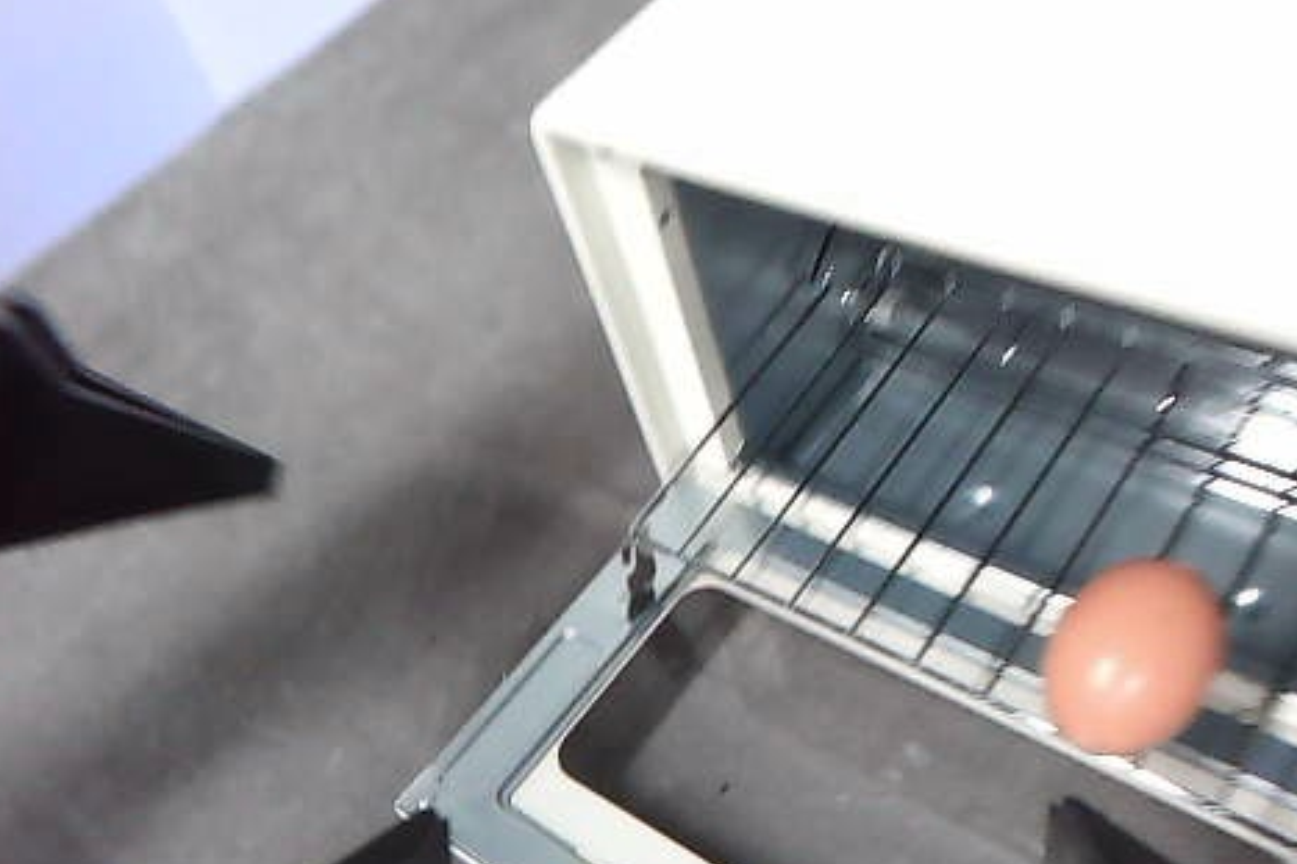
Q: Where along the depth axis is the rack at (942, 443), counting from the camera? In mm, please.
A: Approx. 495 mm
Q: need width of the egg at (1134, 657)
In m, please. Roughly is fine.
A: Approx. 0.04 m
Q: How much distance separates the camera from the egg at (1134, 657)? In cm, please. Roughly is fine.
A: Approx. 33 cm
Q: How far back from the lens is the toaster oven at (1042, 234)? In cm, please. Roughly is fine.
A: Approx. 29 cm
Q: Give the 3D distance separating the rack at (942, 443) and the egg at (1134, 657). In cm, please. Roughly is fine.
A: Approx. 18 cm
